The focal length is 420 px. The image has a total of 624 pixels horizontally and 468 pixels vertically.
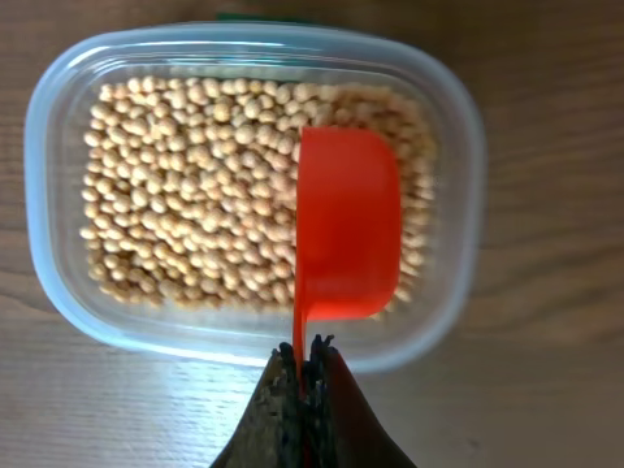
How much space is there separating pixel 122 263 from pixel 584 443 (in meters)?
0.26

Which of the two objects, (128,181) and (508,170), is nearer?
(128,181)

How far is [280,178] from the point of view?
0.533 ft

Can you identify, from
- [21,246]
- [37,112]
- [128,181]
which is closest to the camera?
[37,112]

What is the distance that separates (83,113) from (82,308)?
0.242 ft

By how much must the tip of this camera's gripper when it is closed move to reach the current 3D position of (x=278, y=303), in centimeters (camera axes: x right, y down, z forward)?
(-0.9, -0.6, 7.9)

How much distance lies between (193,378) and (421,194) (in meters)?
0.17

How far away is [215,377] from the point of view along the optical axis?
9.41 inches

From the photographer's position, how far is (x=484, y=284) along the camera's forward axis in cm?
22.4

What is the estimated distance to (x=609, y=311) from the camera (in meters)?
0.22

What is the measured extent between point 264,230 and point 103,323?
72 mm

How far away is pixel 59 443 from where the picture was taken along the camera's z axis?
0.827 feet

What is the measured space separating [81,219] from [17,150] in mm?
97

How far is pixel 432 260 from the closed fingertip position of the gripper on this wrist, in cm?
8.4

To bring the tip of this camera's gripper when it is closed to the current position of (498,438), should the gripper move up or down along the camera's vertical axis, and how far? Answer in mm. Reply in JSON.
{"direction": "down", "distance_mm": 80}

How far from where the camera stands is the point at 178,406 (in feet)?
0.80

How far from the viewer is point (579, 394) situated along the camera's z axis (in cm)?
23.2

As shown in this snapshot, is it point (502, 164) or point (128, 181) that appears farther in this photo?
point (502, 164)

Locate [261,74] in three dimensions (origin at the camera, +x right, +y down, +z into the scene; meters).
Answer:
(-0.018, -0.058, 0.152)

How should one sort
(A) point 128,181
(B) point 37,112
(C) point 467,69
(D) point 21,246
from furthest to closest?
(D) point 21,246 > (C) point 467,69 > (A) point 128,181 > (B) point 37,112

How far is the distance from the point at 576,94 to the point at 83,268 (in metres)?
0.23

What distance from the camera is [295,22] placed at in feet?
0.66

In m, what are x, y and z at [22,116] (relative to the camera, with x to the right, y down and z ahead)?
(-0.153, -0.062, 0.215)

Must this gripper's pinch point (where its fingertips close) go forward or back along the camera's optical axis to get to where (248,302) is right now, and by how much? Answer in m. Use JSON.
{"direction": "forward", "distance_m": 0.078}

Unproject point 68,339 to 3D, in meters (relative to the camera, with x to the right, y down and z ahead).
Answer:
(-0.142, 0.062, 0.239)

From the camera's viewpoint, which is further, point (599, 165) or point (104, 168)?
point (599, 165)

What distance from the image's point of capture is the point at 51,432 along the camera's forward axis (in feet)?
0.82
